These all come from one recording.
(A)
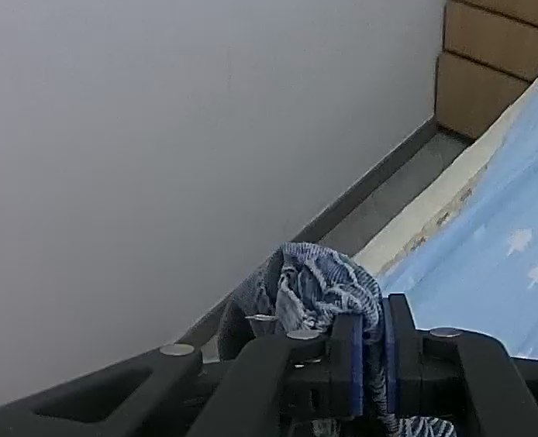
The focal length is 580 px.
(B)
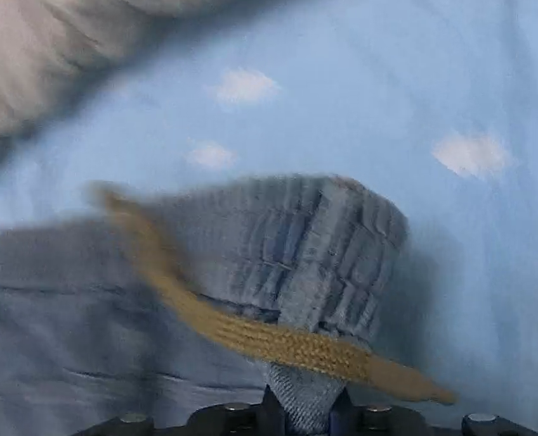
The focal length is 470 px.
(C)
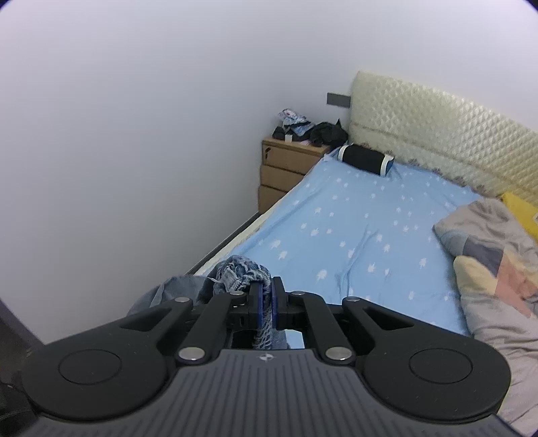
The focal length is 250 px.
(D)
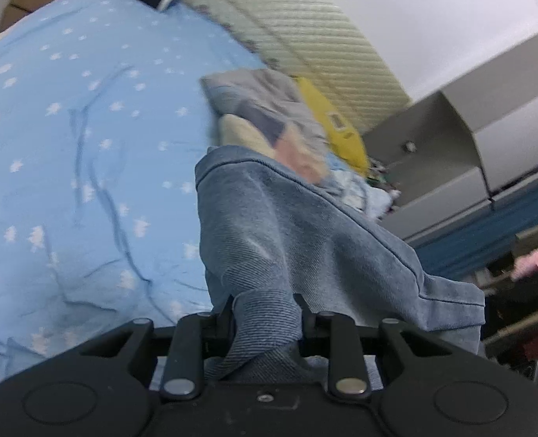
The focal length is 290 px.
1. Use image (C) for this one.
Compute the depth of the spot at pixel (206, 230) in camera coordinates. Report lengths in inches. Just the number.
52.7
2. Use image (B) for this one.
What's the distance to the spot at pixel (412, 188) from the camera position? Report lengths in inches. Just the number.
8.3
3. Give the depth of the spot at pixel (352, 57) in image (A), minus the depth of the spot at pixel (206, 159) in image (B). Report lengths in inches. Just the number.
35.3
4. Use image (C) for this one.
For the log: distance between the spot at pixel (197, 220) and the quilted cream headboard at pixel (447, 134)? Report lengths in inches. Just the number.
57.4
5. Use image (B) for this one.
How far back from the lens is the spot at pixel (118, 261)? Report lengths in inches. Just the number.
10.2
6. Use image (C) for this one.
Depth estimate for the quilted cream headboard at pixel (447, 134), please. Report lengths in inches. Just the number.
42.0
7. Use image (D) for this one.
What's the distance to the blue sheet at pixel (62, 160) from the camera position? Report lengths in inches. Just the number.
16.4
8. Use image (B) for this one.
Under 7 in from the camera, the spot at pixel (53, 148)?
no
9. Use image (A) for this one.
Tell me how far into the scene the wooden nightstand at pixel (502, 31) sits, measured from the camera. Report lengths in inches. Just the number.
48.9
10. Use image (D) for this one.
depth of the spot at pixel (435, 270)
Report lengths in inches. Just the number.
79.9
